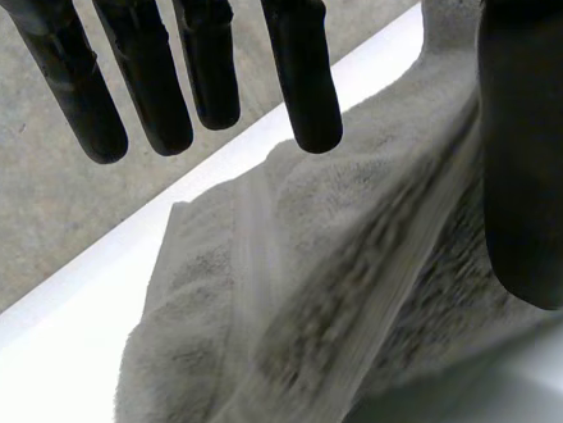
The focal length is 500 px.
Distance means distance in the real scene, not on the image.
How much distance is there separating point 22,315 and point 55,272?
92 mm

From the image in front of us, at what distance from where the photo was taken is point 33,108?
0.57 m

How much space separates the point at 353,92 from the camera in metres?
0.52

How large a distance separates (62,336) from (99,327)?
5.1cm

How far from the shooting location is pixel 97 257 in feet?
1.77

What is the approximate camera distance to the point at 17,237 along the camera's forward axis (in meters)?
0.58

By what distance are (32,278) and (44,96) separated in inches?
8.25

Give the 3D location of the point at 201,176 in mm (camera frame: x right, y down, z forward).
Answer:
(-94, -41, 595)

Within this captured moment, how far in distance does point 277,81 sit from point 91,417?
521 millimetres

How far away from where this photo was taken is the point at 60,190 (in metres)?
0.59

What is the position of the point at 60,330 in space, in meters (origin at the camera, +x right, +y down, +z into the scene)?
(-0.179, 0.097, 0.407)

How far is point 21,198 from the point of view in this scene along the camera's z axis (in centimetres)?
57.4

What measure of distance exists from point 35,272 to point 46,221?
0.06m

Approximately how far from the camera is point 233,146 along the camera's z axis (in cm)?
63.5

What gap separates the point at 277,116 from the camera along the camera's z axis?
2.136 ft

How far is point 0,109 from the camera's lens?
1.824 ft

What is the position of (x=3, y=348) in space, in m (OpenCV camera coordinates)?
(-0.252, 0.124, 0.453)

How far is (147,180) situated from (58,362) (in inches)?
12.43
